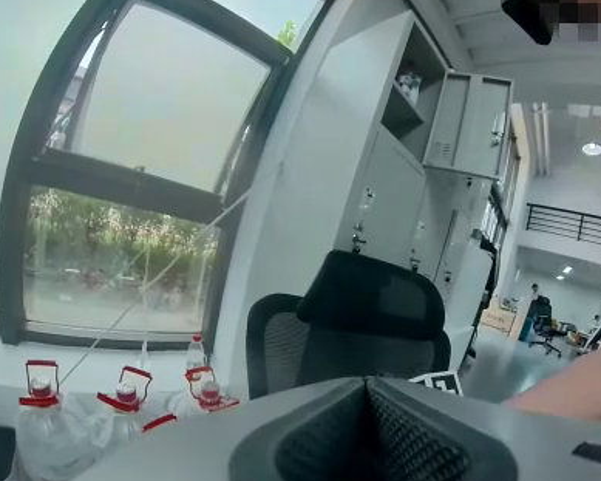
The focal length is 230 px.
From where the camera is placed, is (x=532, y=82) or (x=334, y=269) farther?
(x=532, y=82)

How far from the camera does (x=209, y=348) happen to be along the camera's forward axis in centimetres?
116.8

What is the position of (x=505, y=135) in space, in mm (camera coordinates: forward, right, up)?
(561, 657, 381)

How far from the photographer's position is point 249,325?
0.466 m

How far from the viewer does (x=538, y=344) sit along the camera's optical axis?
2732 mm

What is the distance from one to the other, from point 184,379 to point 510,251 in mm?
6220

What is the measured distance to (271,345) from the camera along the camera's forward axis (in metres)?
0.475

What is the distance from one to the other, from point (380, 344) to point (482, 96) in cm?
92.1

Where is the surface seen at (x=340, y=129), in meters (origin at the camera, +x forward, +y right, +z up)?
(0.644, 0.103, 0.323)

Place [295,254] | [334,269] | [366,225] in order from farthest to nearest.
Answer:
[295,254], [366,225], [334,269]

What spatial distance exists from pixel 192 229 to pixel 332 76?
893 mm

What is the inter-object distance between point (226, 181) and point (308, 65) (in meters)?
0.694

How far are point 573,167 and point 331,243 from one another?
711.8 cm

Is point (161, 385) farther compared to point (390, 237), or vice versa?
point (161, 385)

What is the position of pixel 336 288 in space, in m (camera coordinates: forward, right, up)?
(0.472, 0.071, -0.099)

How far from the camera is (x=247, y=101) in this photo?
3.866ft

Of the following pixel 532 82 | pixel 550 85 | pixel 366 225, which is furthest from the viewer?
pixel 532 82

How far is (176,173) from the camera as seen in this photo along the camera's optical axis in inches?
43.14

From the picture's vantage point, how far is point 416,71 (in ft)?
2.485

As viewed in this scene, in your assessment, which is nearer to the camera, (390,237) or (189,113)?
(390,237)

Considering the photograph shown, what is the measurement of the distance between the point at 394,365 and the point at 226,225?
3.148 feet

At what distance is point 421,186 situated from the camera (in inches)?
28.10

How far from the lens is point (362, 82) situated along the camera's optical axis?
62.4cm
